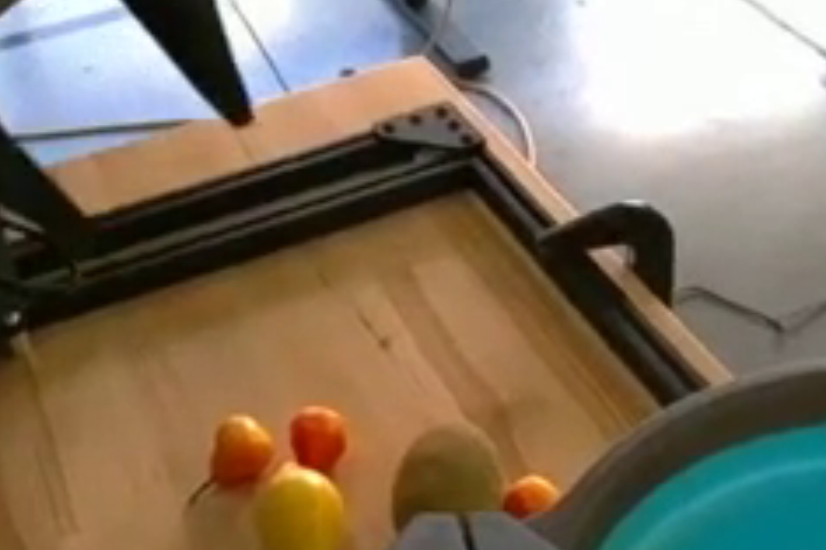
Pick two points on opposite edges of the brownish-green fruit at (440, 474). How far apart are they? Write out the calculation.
True span: about 5.1 cm
Endpoints: (393, 484), (499, 462)
Span in pixels = sqrt((499 - 393)^2 + (484 - 462)^2) = 108 px
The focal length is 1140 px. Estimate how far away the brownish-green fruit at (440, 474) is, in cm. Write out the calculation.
Distance = focal length * true span / span in pixels = 1140 * 5.1 / 108 = 53.8 cm
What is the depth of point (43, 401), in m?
0.66
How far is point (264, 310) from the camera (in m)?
0.70
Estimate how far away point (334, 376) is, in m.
0.65
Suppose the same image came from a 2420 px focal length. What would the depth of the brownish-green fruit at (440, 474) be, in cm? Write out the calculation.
Distance = focal length * true span / span in pixels = 2420 * 5.1 / 108 = 114.3 cm
